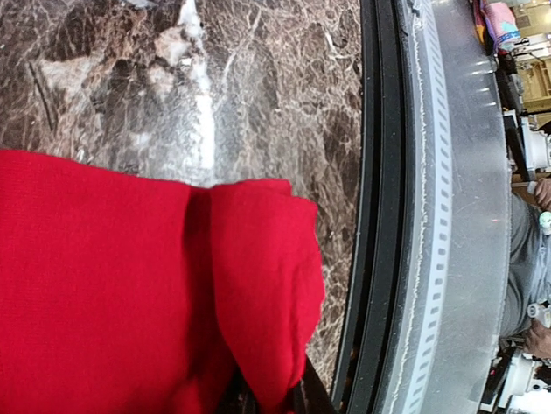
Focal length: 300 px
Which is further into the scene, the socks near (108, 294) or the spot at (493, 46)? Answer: spot at (493, 46)
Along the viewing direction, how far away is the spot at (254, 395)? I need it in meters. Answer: 0.067
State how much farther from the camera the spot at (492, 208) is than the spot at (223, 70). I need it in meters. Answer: 0.239
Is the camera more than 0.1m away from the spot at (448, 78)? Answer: yes
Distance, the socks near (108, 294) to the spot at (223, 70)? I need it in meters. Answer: 0.079
